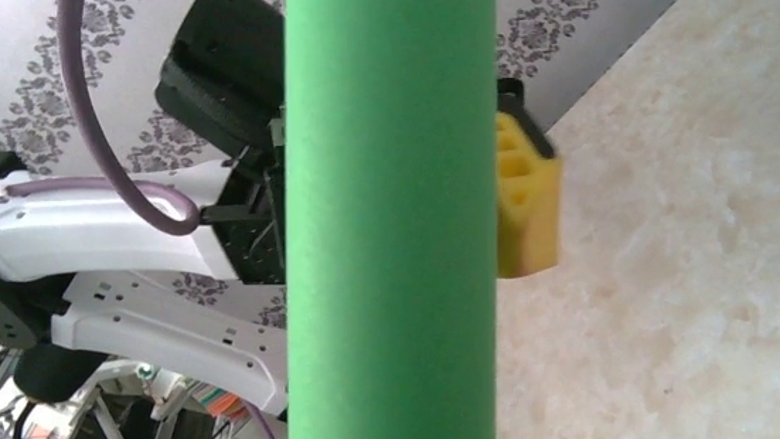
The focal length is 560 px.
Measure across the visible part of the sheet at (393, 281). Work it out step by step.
Actual size ~ 2.0 cm
Edge pixels: (288, 281), (494, 281)
Size in pixels = 494 - 288 = 206 px
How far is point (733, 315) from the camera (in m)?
0.356
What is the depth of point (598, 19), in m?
0.641
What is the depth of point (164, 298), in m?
0.449
